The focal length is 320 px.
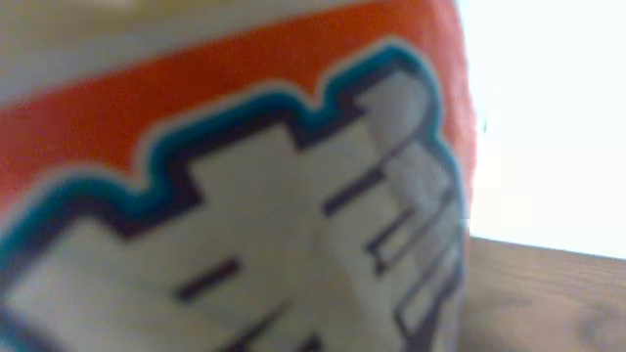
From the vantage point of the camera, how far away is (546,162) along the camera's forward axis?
279 millimetres

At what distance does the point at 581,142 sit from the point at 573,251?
0.153m

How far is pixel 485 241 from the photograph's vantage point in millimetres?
360

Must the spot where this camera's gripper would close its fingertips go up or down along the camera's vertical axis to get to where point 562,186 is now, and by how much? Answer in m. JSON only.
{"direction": "up", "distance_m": 0.024}

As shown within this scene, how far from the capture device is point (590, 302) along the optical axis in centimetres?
31.1

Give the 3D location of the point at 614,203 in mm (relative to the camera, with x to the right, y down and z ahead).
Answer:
(273, 26, 282)

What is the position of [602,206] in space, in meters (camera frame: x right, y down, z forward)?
(0.266, 0.029, 0.287)

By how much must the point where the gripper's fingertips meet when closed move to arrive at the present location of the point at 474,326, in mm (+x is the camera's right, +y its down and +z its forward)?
(157, 109, 204)

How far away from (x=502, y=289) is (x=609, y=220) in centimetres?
11.6

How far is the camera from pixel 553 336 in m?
0.290

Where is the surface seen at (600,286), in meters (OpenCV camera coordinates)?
(0.296, 0.115, 0.321)

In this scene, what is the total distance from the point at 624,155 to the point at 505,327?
0.179 meters

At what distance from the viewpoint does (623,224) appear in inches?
11.64

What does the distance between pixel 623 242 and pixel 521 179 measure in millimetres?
130

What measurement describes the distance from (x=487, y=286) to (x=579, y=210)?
0.368 ft

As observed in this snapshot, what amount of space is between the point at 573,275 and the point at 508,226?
0.268ft

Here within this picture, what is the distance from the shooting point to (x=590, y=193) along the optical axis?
0.921 feet

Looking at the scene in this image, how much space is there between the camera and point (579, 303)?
1.019 feet

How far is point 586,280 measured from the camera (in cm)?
32.6

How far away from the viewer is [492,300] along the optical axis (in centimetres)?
31.4
